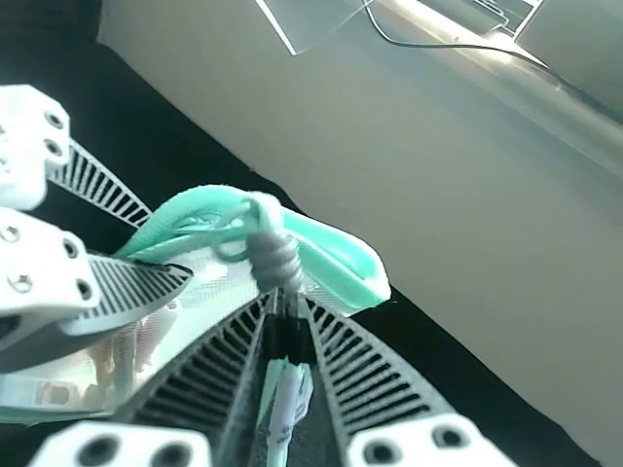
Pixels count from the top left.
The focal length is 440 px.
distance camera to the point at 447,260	44.2 centimeters
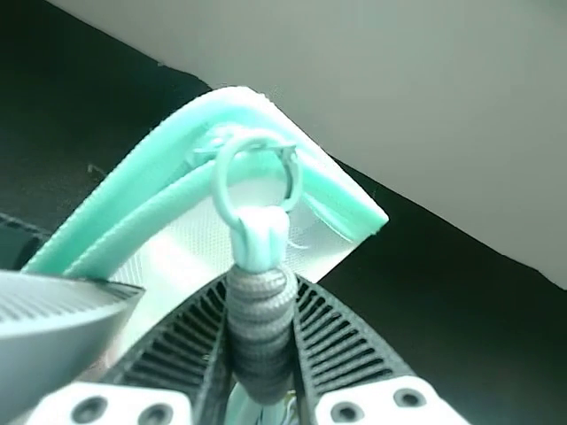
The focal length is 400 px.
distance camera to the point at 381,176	39.4 centimeters
